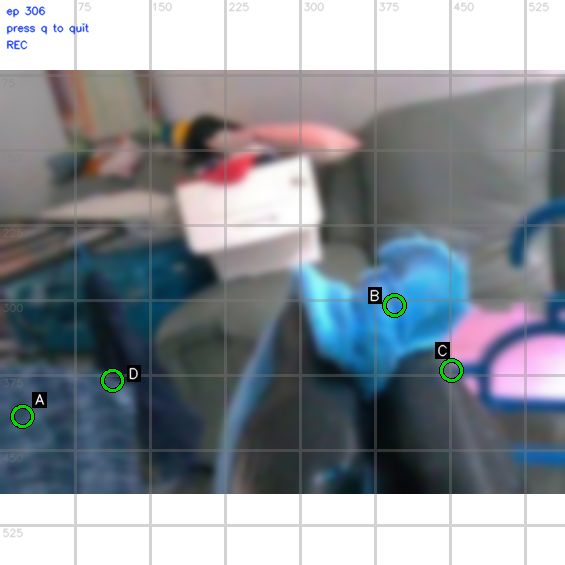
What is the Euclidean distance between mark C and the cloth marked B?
It comes to 12 mm.
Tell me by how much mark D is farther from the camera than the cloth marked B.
705 mm farther.
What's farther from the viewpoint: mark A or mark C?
That would be mark A.
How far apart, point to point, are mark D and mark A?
About 128 mm, straight-line.
